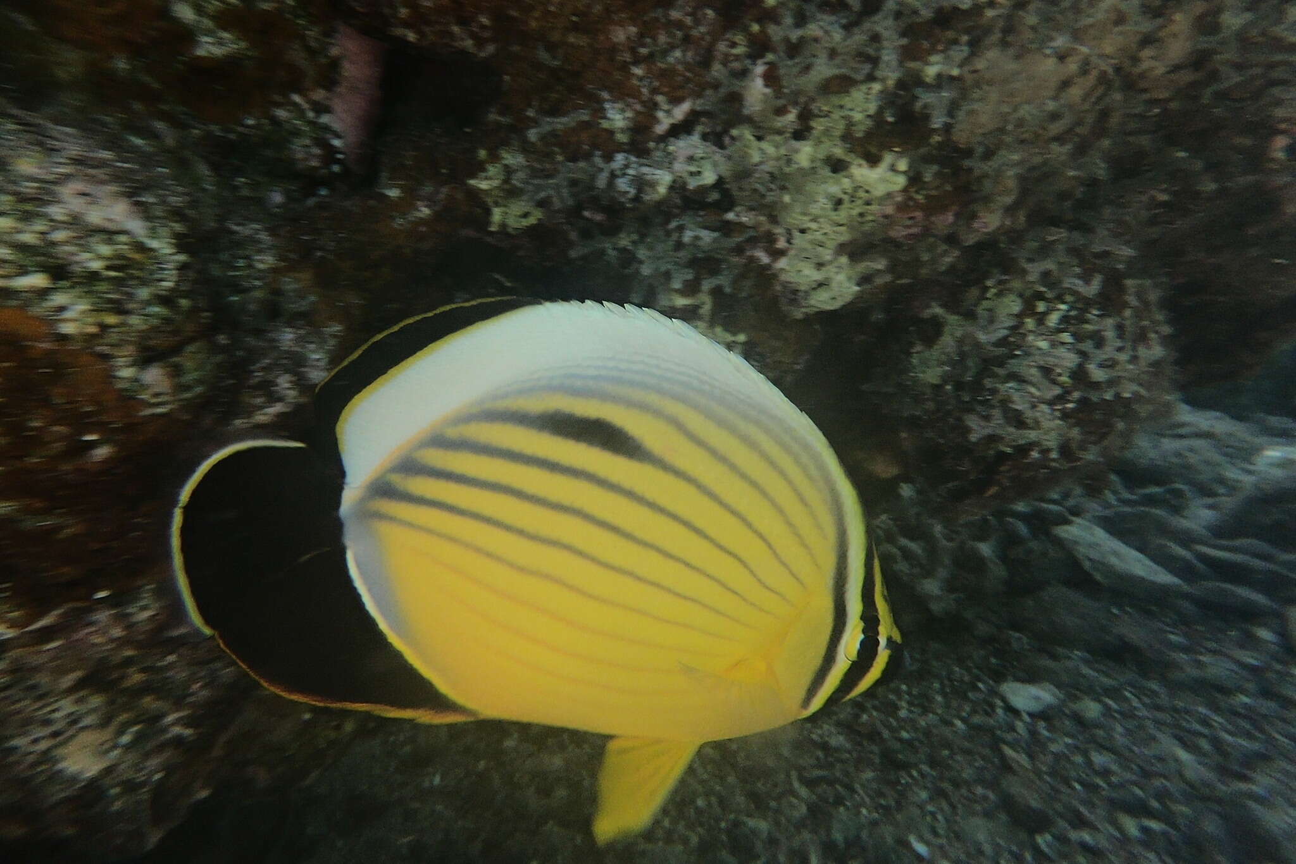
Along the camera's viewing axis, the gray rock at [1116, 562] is 248 millimeters out.
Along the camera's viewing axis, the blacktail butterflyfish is 126 millimeters out.
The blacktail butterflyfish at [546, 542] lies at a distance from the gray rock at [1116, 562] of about 227 millimeters.
